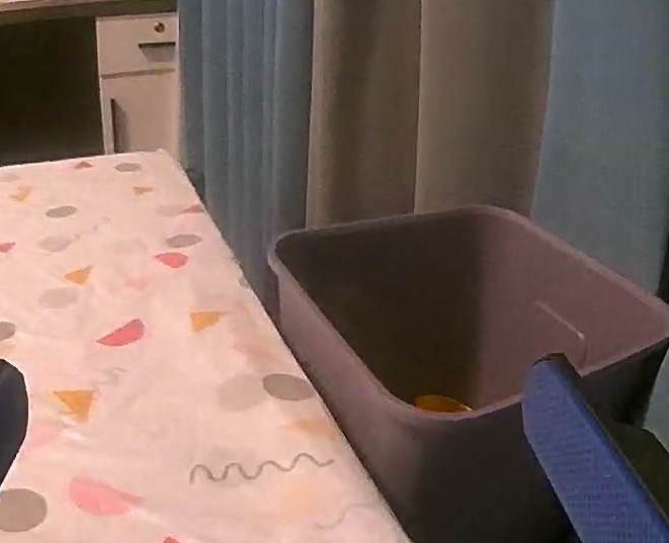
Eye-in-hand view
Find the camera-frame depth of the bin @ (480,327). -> Estimated at 58.1 cm.
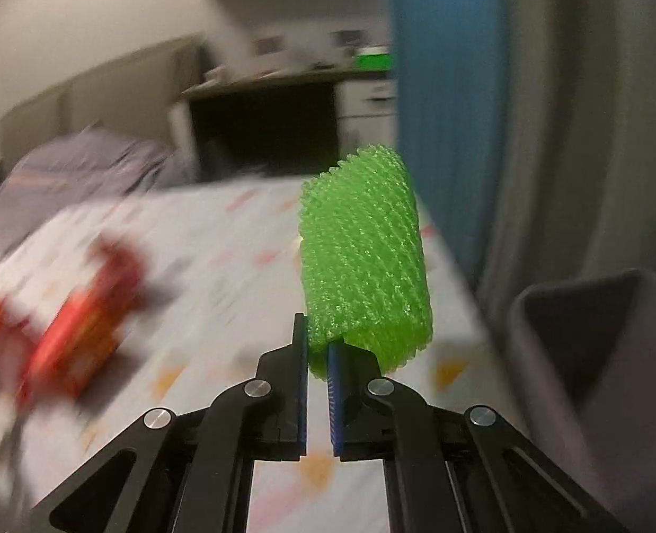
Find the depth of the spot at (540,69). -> Estimated at 26.0 cm.
